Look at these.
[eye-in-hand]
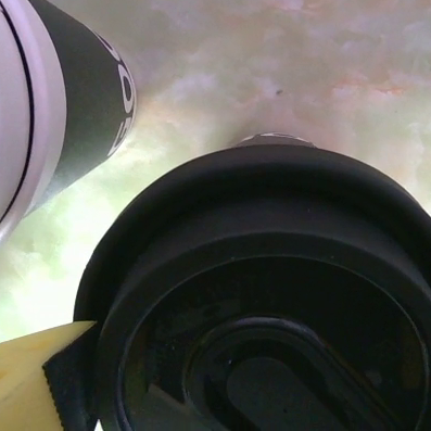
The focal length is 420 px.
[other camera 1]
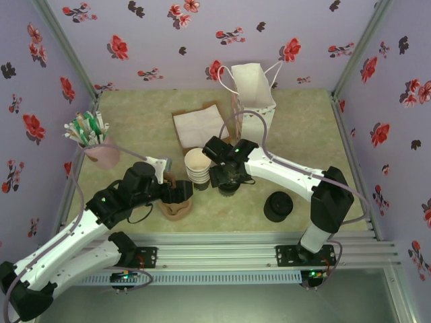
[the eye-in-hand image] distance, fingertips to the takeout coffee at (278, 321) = 1 centimeter
